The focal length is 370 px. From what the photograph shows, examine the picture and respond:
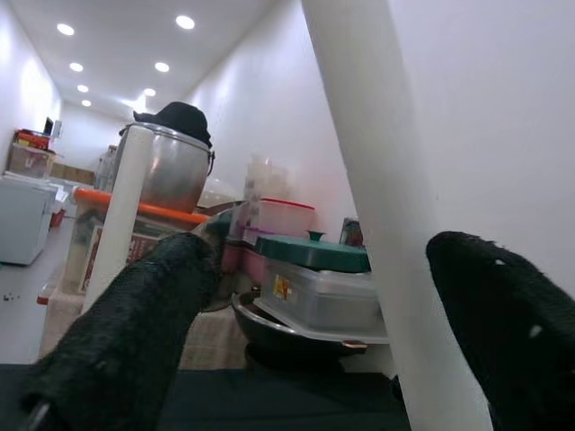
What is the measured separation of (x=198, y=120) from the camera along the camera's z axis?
1188 mm

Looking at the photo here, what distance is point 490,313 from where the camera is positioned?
7.5cm

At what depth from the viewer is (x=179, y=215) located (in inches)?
42.70

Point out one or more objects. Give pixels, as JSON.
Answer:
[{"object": "white leg", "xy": [386, 180]}]

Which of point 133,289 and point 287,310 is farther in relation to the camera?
point 287,310

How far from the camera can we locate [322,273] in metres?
0.891

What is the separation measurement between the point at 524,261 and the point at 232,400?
68.8 centimetres

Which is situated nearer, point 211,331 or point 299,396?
point 299,396

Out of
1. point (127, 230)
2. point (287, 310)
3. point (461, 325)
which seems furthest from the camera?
point (287, 310)

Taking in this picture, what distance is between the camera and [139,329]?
0.209 ft

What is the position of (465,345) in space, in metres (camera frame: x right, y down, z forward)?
(0.040, 0.030, 0.083)

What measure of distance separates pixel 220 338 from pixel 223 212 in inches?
15.59

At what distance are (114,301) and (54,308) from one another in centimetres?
112.7

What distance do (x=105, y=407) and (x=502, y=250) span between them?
0.084 metres

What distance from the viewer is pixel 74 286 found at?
41.13 inches

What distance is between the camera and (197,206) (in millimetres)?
1280

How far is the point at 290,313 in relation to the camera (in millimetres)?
933

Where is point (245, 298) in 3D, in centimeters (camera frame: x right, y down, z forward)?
(-13.3, 24.8, 106.2)
